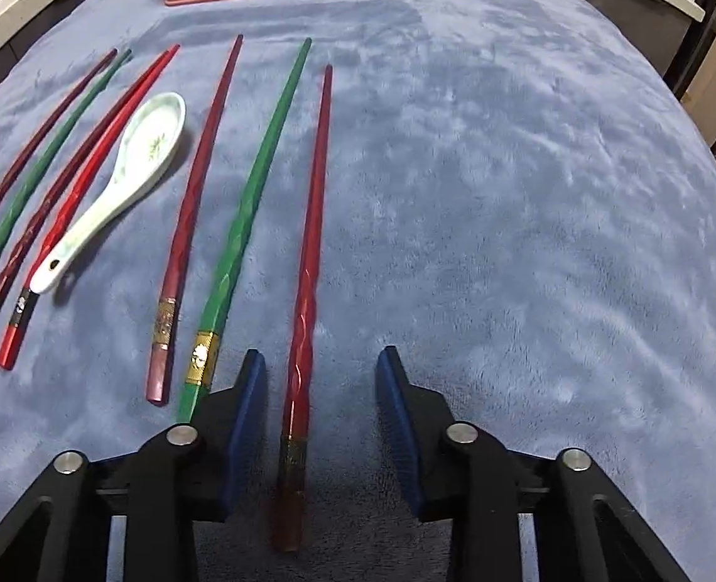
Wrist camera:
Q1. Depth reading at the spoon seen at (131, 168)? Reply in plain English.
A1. The spoon seen at (131, 168) lies at roughly 16.3 centimeters from the camera.

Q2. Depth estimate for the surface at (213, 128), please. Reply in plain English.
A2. The camera sees the surface at (213, 128) at a depth of 17.8 centimeters.

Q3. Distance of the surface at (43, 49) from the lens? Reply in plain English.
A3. The surface at (43, 49) is at a depth of 24.8 centimeters.

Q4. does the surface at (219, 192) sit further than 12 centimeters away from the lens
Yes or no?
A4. yes

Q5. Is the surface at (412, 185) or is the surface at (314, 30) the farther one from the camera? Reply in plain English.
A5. Between the surface at (412, 185) and the surface at (314, 30), the object deeper in the scene is the surface at (314, 30).

